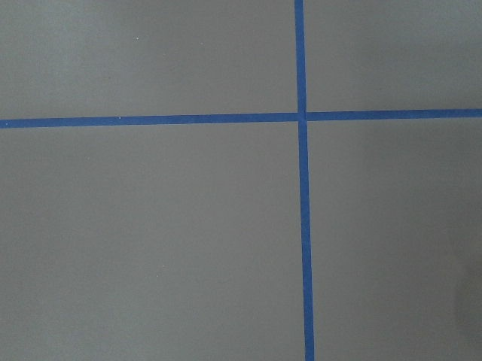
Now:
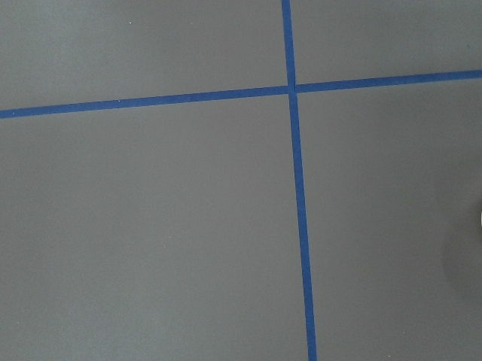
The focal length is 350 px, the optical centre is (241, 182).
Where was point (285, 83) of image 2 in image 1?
[295, 110]
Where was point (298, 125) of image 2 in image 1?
[307, 154]
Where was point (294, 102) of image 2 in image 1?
[303, 130]
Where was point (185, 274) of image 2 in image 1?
[177, 307]
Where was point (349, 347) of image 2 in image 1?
out of view
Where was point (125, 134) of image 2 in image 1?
[123, 153]
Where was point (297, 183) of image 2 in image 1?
[302, 216]
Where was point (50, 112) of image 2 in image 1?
[46, 125]
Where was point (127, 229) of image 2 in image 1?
[118, 255]
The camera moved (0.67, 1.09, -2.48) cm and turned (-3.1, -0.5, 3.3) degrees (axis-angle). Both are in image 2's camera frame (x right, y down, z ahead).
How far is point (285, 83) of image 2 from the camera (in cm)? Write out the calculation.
In image 1: (295, 110)
Lens distortion: small
Without the rotation = (295, 110) rotated by (3.1, 0.5, -3.3) degrees = (294, 87)
Parallax in x = 294 - 285 = 9 px, too small to triangulate
Estimated depth: about 41.1 cm
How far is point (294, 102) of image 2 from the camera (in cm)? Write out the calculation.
In image 1: (303, 130)
Lens distortion: small
Without the rotation = (303, 130) rotated by (3.1, 0.5, -3.3) degrees = (303, 107)
Parallax in x = 303 - 294 = 9 px, too small to triangulate
Estimated depth: about 41.1 cm
